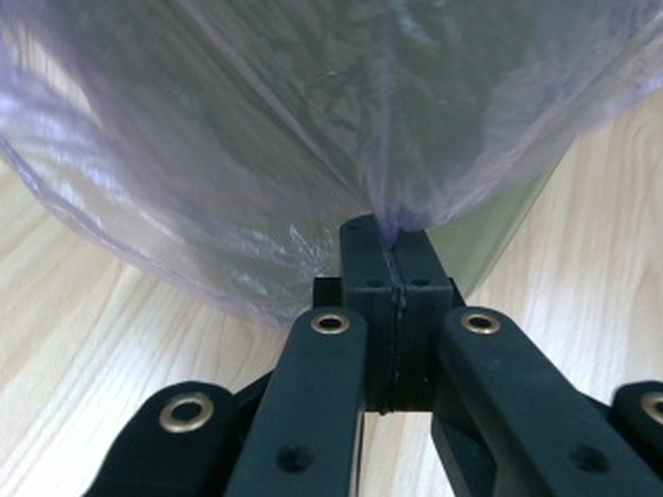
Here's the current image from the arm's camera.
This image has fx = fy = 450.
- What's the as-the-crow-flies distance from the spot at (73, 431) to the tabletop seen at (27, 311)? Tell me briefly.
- It comes to 6 centimetres.
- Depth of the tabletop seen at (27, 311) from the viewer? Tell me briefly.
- Close to 20 centimetres.
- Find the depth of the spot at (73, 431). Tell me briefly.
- Somewhere near 17 centimetres.
